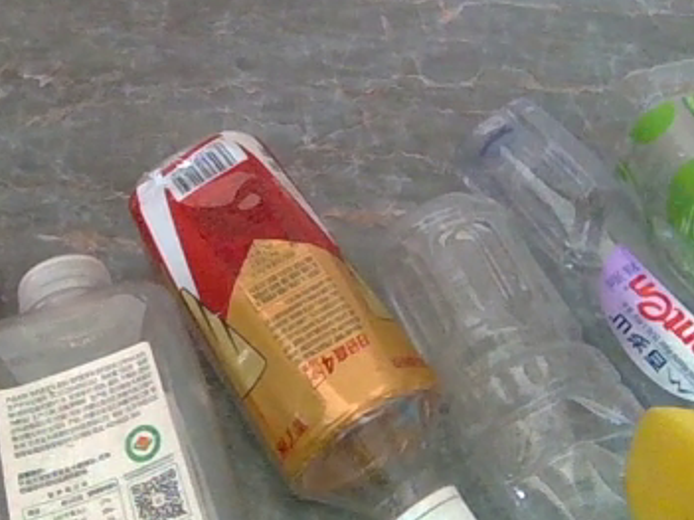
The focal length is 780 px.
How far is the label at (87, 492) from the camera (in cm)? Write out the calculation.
Physical size ≈ 6.0 cm
Edge pixels: (10, 518), (187, 460)
Size in pixels = √((187 - 10)² + (518 - 460)²) = 186 px
Distance = focal length × physical size / size in pixels = 780 × 6.0 / 186 = 25.2 cm
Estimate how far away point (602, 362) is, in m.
0.27
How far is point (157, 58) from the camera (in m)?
0.47
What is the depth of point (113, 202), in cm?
39.9
